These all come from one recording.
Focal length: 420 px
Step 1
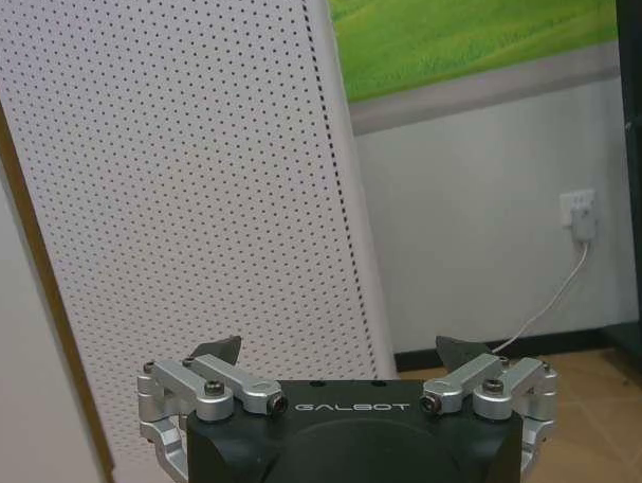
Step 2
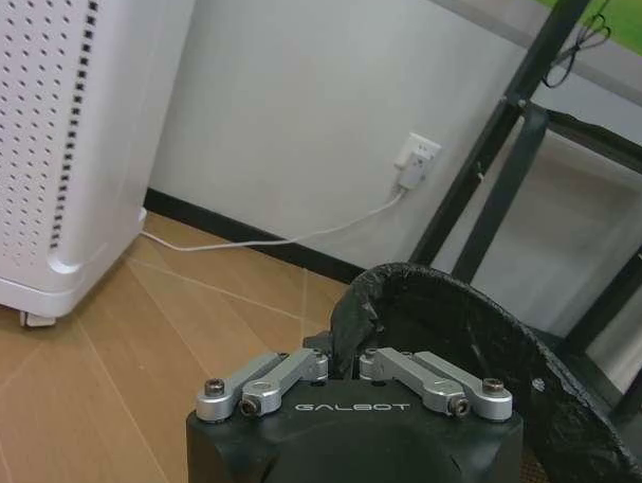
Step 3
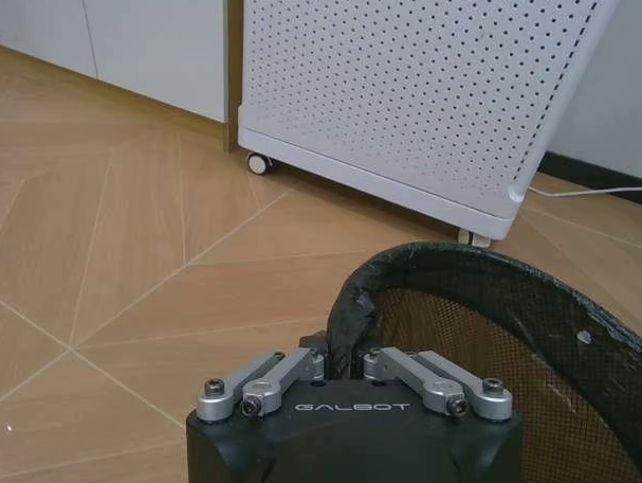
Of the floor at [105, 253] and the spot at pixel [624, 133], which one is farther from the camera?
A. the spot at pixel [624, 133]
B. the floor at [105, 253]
A. the spot at pixel [624, 133]
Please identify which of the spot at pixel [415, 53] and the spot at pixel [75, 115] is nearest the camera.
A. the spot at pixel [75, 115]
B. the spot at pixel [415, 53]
B. the spot at pixel [415, 53]
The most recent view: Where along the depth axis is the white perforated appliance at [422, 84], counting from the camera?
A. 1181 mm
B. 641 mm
B. 641 mm
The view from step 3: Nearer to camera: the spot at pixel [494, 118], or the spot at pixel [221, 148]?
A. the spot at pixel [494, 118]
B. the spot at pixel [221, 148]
A. the spot at pixel [494, 118]
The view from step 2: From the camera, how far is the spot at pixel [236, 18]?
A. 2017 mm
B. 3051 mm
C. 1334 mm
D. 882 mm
D. 882 mm
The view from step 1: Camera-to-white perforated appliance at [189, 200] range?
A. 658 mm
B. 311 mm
A. 658 mm
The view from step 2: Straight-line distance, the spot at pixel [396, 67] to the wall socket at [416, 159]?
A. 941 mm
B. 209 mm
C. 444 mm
B. 209 mm
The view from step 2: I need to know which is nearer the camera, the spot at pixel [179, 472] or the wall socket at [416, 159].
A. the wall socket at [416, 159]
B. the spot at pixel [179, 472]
B. the spot at pixel [179, 472]
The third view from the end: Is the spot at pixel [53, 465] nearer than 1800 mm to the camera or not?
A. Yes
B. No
A. Yes
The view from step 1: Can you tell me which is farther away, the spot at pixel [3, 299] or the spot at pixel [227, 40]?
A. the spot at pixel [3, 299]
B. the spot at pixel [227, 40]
A. the spot at pixel [3, 299]
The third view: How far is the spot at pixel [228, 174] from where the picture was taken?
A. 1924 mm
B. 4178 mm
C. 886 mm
C. 886 mm
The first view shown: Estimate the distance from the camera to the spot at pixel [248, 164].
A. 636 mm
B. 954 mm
A. 636 mm
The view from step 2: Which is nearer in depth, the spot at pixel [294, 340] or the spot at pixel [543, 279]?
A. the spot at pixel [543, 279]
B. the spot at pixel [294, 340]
B. the spot at pixel [294, 340]
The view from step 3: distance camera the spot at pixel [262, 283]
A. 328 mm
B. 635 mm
B. 635 mm
